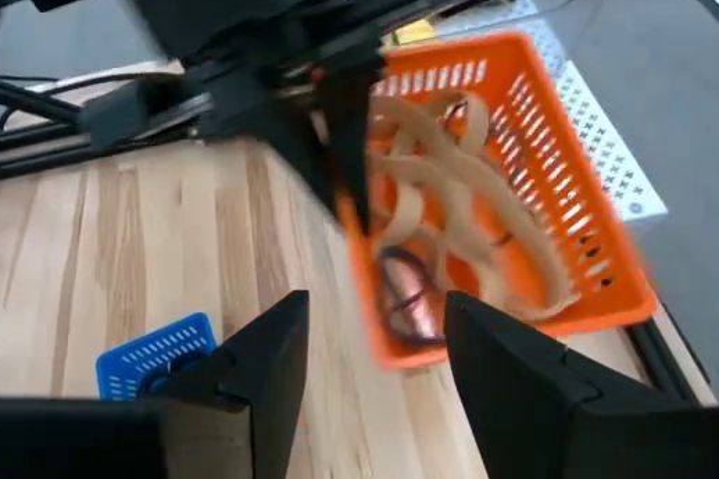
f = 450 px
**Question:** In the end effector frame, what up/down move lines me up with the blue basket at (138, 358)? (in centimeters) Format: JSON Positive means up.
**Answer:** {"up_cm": -21.8}

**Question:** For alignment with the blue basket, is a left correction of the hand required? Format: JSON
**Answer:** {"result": true}

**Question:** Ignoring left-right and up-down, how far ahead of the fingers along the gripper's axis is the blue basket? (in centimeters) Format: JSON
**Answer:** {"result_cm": 27.7}

